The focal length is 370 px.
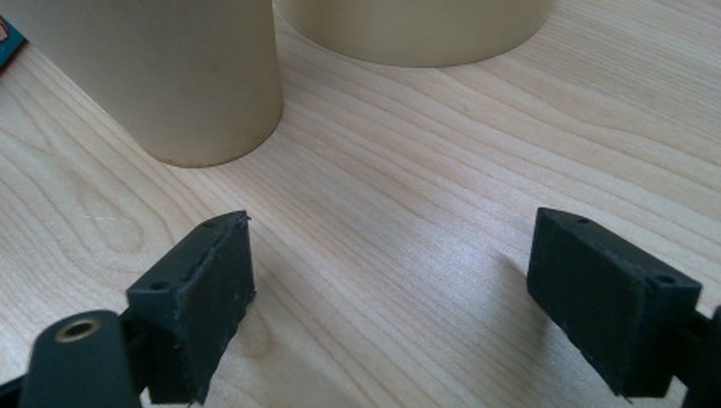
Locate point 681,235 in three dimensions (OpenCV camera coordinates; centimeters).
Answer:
(9.7, 1.0, 11.1)

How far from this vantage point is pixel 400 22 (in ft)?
0.429

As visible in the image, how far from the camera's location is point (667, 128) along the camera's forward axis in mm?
131

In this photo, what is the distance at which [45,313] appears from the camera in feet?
0.322

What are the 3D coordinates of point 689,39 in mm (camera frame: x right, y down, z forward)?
(138, -68, 154)

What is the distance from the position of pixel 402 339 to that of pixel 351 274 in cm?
2.2

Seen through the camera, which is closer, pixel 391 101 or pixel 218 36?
pixel 218 36

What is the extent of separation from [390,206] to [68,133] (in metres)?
0.115

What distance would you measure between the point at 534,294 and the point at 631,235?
0.043 meters

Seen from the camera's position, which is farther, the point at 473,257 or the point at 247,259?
the point at 473,257

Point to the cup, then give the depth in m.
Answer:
(164, 72), 0.086 m

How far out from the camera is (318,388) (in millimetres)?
90

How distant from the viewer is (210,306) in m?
0.066

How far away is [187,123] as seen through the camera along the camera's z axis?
0.102 metres

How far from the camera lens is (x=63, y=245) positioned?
0.108 meters

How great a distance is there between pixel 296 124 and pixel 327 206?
0.115 ft

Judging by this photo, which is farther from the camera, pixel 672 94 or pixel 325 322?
pixel 672 94

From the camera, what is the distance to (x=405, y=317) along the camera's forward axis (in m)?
0.099
